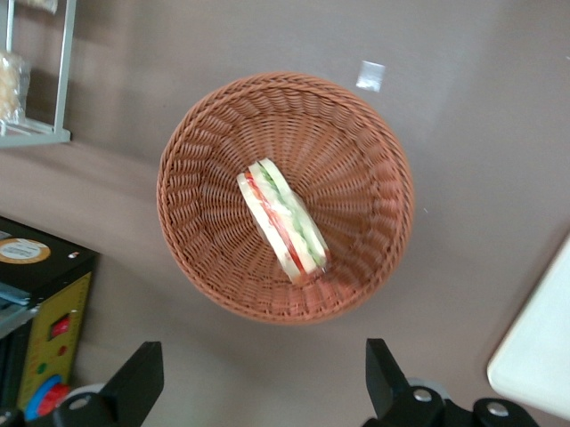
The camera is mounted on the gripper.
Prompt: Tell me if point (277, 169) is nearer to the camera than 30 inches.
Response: yes

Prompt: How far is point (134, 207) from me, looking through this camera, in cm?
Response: 47.0 centimeters

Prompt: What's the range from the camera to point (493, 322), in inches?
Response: 18.3 inches

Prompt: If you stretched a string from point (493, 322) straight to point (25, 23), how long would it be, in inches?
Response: 27.8 inches

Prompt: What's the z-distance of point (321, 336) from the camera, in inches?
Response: 19.5 inches

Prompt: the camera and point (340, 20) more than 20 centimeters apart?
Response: yes

